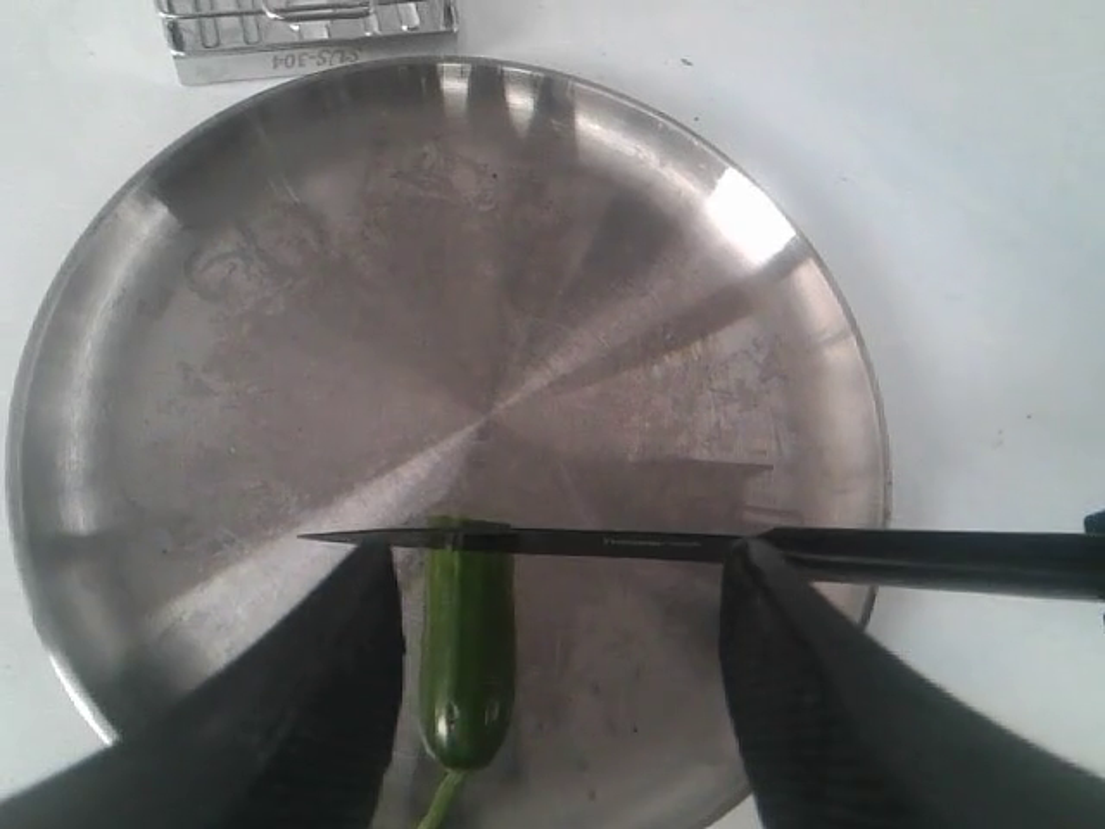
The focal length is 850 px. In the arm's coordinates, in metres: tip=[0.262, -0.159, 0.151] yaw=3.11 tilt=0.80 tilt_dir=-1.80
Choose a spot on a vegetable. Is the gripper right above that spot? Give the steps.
Vegetable: pixel (468, 664)
Spot straight below the gripper: (468, 675)
Offset right in the picture ≈ 0.000 m
Offset up in the picture ≈ 0.002 m
Picture right, in the arm's axes = (cos(yaw), sin(yaw)) = (cos(3.11), sin(3.11)) = (-1.000, 0.032)
Picture up, in the arm's axes = (-sin(yaw), cos(yaw)) = (-0.032, -1.000)
Move = offset right · picture right + offset up · picture up = 0.000 · (-1.000, 0.032) + 0.002 · (-0.032, -1.000) = (0.000, -0.002) m
Target = tip + move = (0.262, -0.159) + (0.000, -0.002) = (0.262, -0.161) m
Distance to move = √(0.000² + (-0.002)²) = 0.002 m
Lined up (within 0.02 m)? 0.002 < 0.02, so yes
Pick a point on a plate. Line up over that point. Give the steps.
Plate: pixel (209, 242)
Spot straight below the gripper: (468, 675)
Offset right in the picture ≈ -0.088 m
Offset up in the picture ≈ 0.134 m
Picture right, in the arm's axes = (cos(yaw), sin(yaw)) = (cos(3.11), sin(3.11)) = (-1.000, 0.032)
Picture up, in the arm's axes = (-sin(yaw), cos(yaw)) = (-0.032, -1.000)
Move = offset right · picture right + offset up · picture up = -0.088 · (-1.000, 0.032) + 0.134 · (-0.032, -1.000) = (0.084, -0.137) m
Target = tip + move = (0.262, -0.159) + (0.084, -0.137) = (0.346, -0.296) m
Distance to move = √(0.084² + (-0.137)²) = 0.161 m
Lined up already (within 0.02 m)? 0.161 ≥ 0.02, so no
